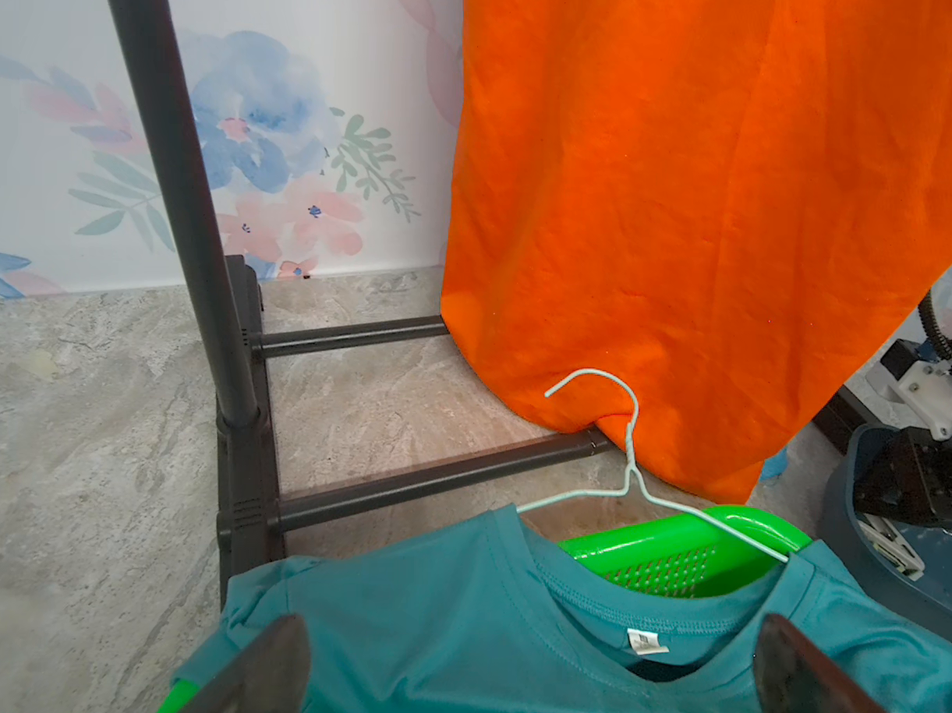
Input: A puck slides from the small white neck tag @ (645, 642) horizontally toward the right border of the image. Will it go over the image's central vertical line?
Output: no
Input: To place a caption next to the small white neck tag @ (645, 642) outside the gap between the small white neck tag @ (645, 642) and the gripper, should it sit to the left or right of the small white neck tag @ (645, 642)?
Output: right
